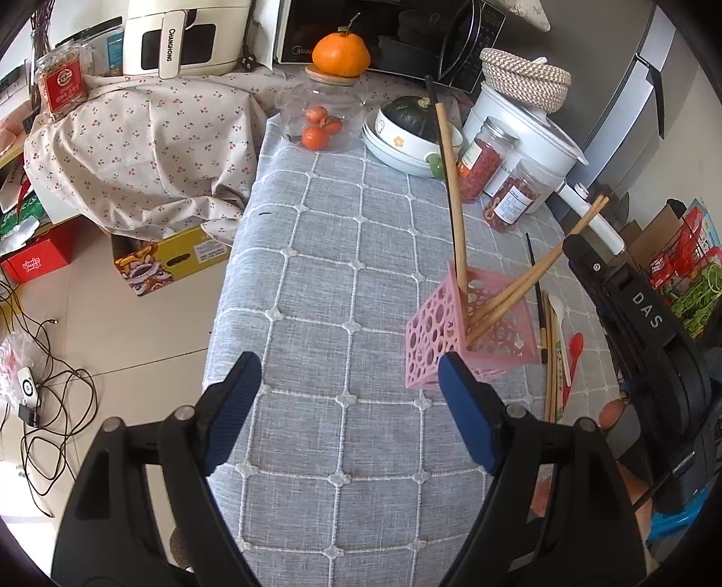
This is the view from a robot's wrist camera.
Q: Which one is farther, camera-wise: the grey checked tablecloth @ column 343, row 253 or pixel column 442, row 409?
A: the grey checked tablecloth @ column 343, row 253
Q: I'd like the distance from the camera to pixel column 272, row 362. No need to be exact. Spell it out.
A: twenty-two centimetres
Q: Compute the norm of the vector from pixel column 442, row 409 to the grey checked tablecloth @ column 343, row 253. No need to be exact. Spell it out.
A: nineteen centimetres
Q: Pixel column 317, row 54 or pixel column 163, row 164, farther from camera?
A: pixel column 163, row 164
